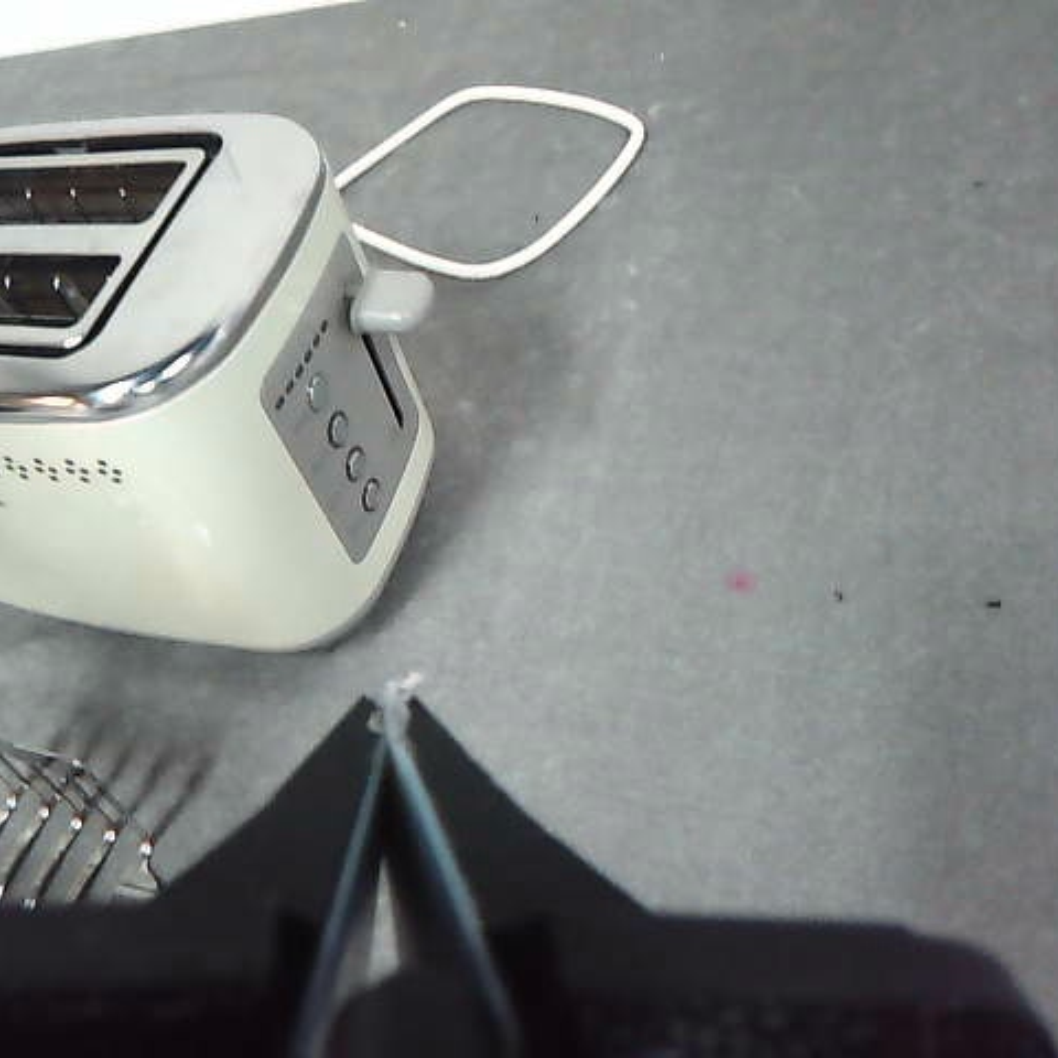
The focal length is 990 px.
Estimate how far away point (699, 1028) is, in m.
0.054
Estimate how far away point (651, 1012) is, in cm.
5.3
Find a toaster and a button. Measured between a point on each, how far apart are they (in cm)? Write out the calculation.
Toaster: at (91, 353), depth ≈ 31.5 cm
Button: at (336, 430), depth ≈ 37.6 cm
Offset in the image plane ≈ 7.6 cm
Depth offset = 37.6 - 31.5 = 6.1 cm
Straight-line distance = √(offset in the image plane² + depth offset²) = √(7.6² + 6.1²) = 9.7 cm
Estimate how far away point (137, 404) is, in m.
0.308
